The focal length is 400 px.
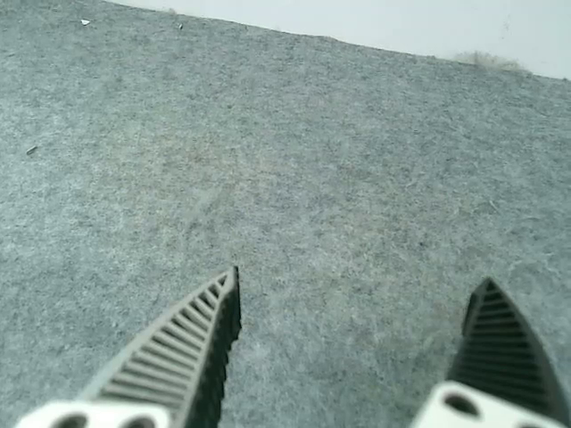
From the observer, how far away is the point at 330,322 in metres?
0.220

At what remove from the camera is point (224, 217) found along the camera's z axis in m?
0.251

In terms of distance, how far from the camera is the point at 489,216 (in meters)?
0.256

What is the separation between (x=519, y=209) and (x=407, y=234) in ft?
0.253

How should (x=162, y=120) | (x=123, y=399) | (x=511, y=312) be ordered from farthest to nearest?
(x=162, y=120) → (x=511, y=312) → (x=123, y=399)

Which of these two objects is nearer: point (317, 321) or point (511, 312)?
point (511, 312)

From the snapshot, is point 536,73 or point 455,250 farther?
point 536,73

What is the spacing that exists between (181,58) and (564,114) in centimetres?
29.9

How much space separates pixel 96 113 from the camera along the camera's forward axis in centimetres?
30.0

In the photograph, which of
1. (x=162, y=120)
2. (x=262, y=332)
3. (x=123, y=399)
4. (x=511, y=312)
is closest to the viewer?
(x=123, y=399)

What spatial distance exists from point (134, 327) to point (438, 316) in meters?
0.165

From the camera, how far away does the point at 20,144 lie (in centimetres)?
28.6

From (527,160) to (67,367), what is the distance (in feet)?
1.020

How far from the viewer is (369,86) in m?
0.312

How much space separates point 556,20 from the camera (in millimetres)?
337

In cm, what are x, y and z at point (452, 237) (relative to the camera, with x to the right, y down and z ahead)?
(10.4, 1.0, 24.7)

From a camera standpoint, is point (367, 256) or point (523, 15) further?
point (523, 15)

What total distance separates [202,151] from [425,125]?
6.32 inches

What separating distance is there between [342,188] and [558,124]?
0.175 m

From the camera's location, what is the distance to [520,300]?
0.229m

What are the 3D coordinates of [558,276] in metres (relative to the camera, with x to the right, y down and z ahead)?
(0.161, 0.032, 0.236)

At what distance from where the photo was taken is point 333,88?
31.0 centimetres

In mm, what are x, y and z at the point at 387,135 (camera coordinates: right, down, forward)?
(75, -62, 288)
